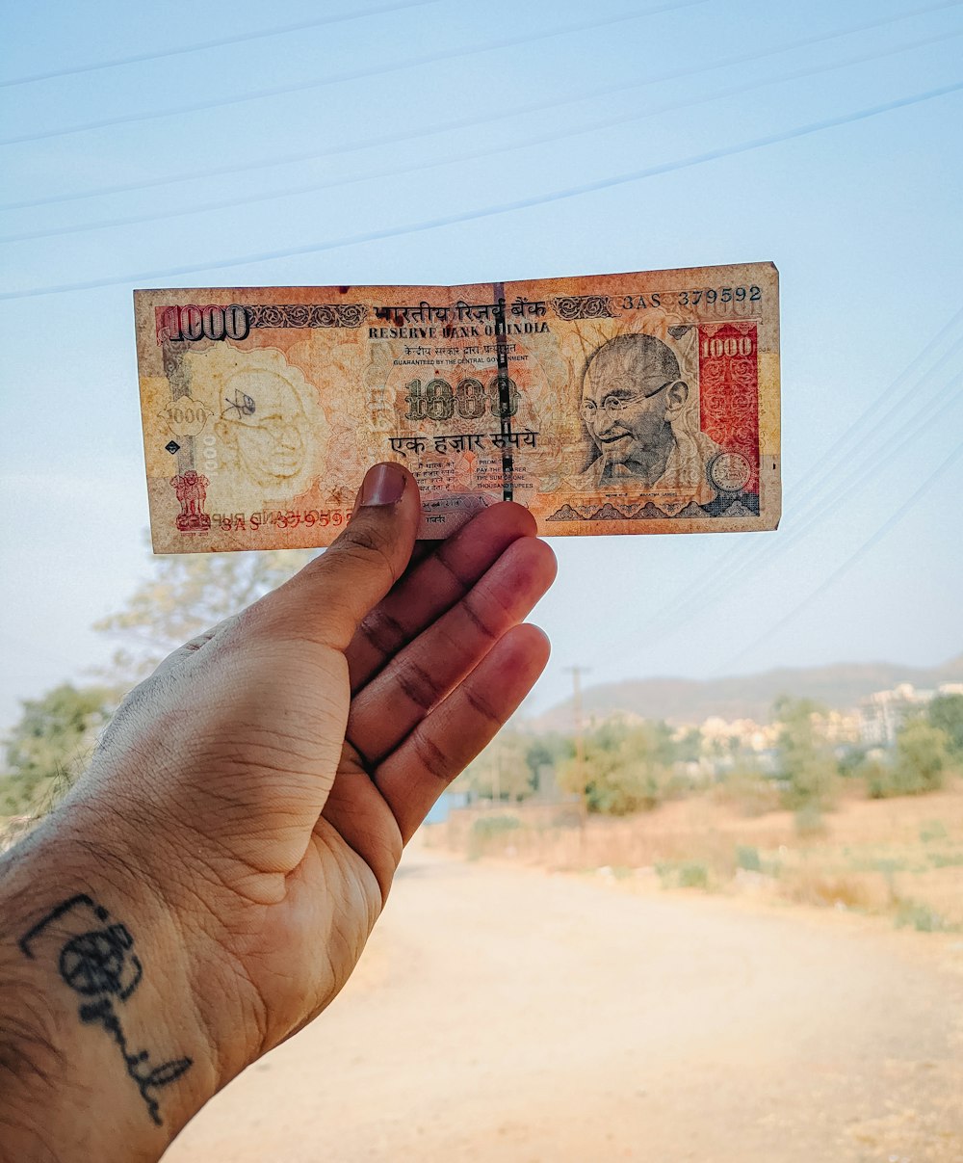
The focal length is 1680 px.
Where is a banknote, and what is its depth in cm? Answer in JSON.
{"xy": [463, 403], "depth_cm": 46.8}
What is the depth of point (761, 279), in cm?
45.7
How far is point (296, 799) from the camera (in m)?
0.352
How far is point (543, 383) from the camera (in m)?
0.469
